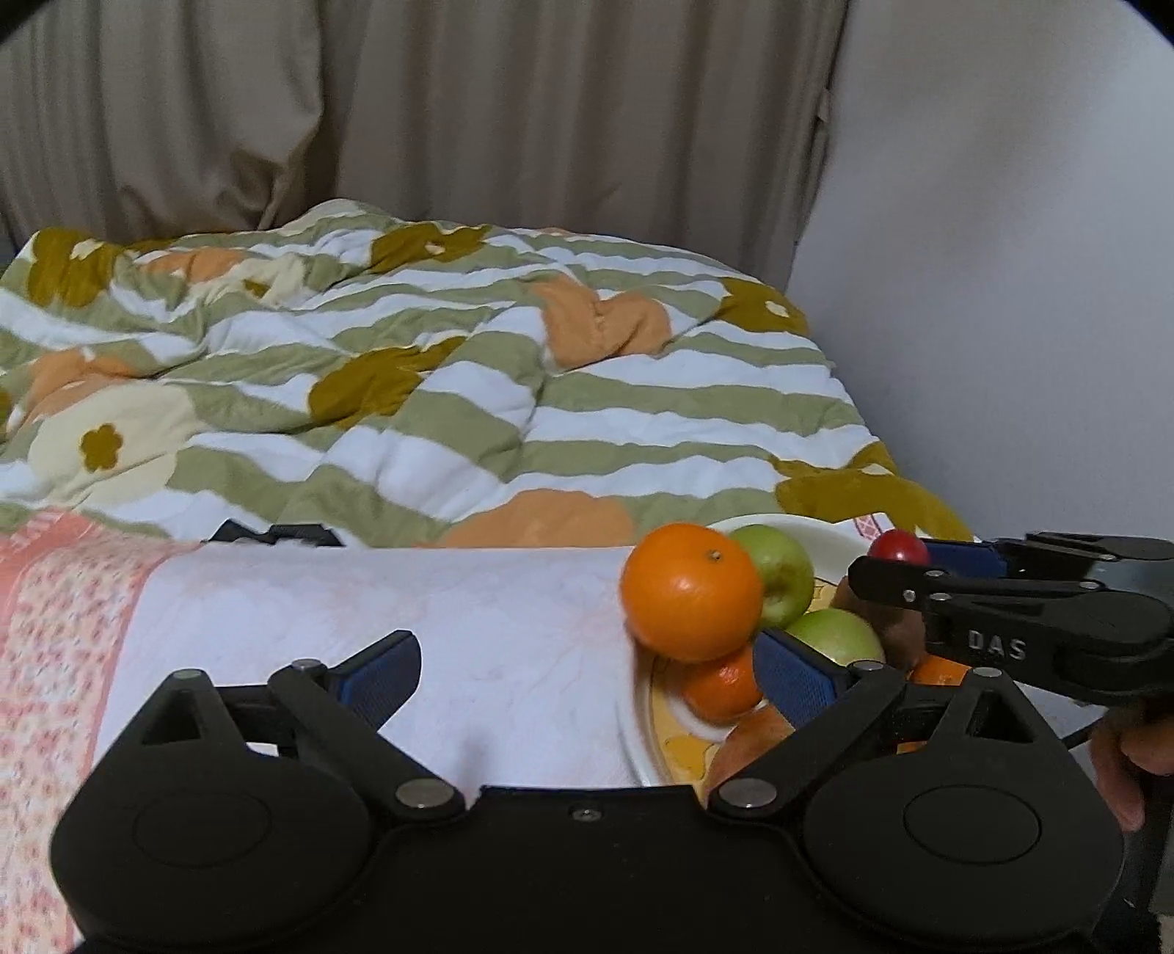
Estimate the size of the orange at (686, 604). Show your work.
True size: about 5.2 cm
Opposite edges: (669, 657), (712, 529)
Size in pixels = sqrt((712 - 669)^2 + (657 - 529)^2) = 135 px
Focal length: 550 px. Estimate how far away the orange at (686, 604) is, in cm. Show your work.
Depth = focal length * true size / size in pixels = 550 * 5.2 / 135 = 21.2 cm
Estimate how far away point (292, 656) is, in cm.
22.5
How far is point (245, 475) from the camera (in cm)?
51.2
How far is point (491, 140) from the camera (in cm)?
101.1
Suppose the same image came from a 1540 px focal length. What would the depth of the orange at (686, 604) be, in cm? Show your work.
Depth = focal length * true size / size in pixels = 1540 * 5.2 / 135 = 59.3 cm
